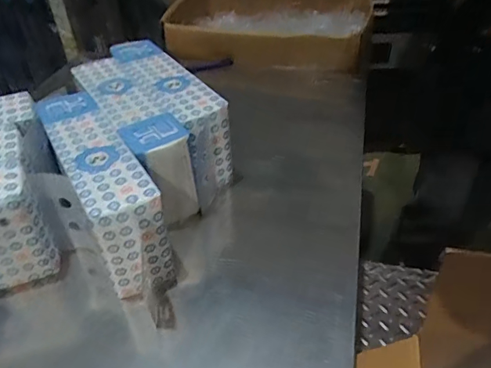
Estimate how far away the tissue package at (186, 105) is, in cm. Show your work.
Opposite edges: (113, 45), (227, 184)
Physical size: about 33.6 cm
Size in the image = sqrt((227 - 113)^2 + (184 - 45)^2) = 180 px
Focal length: about 440 px
Depth = focal length * physical size / size in the image = 440 * 33.6 / 180 = 82.1 cm
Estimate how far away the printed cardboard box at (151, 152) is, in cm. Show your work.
Opposite edges: (102, 59), (198, 212)
Physical size: about 31.6 cm
Size in the image = sqrt((198 - 102)^2 + (212 - 59)^2) = 181 px
Depth = focal length * physical size / size in the image = 440 * 31.6 / 181 = 76.8 cm
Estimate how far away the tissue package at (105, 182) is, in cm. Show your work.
Opposite edges: (72, 93), (157, 287)
Physical size: about 32.8 cm
Size in the image = sqrt((157 - 72)^2 + (287 - 93)^2) = 212 px
Depth = focal length * physical size / size in the image = 440 * 32.8 / 212 = 68.1 cm
